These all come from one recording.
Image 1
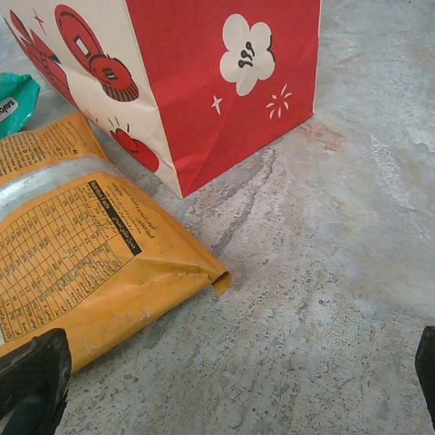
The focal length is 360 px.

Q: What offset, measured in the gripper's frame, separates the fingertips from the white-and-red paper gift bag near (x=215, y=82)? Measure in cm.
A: 1.3 centimetres to the left, then 5.8 centimetres up, then 10.4 centimetres forward
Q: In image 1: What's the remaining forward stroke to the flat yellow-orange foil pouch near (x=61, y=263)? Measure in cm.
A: 3.9 centimetres
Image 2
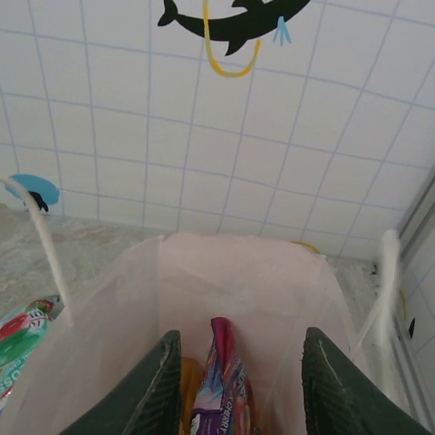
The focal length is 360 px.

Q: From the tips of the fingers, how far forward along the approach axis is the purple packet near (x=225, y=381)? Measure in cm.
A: 9.8 centimetres
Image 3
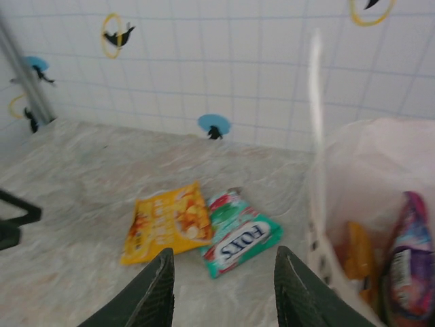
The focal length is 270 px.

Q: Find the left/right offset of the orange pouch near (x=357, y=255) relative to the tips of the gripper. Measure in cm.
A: 14.7 centimetres to the right
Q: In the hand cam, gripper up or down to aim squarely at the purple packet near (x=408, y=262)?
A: Down
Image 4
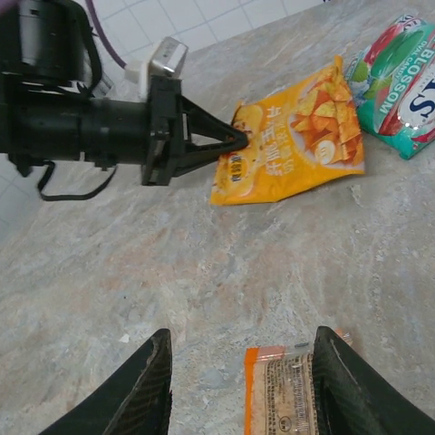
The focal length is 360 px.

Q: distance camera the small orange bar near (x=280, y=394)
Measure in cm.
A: 22.0 centimetres
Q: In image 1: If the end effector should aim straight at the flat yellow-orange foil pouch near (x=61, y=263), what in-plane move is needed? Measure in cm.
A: 6.8 centimetres to the left, then 0.0 centimetres up
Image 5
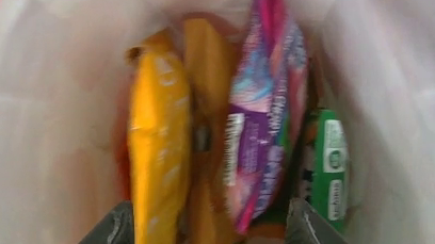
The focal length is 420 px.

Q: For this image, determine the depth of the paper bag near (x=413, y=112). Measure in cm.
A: 20.0 centimetres
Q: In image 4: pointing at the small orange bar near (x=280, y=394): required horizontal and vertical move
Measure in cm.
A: 2.4 centimetres to the right, then 12.3 centimetres down
